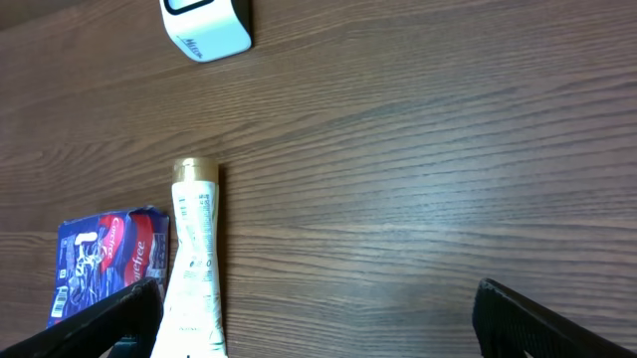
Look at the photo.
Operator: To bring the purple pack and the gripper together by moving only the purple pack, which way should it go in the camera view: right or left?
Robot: right
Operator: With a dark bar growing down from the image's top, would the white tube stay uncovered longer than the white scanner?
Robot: yes
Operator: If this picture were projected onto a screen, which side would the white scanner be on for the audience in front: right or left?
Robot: left
